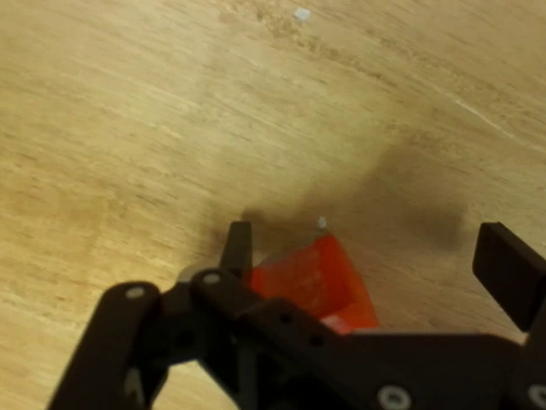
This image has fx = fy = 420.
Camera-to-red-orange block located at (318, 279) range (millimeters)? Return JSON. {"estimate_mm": 143}
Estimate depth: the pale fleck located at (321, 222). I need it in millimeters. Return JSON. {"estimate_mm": 168}
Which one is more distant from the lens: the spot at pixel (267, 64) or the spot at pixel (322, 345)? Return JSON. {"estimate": "spot at pixel (267, 64)"}
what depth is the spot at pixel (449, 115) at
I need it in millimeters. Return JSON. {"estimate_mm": 149}
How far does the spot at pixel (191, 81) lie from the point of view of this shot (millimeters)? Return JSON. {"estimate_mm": 154}
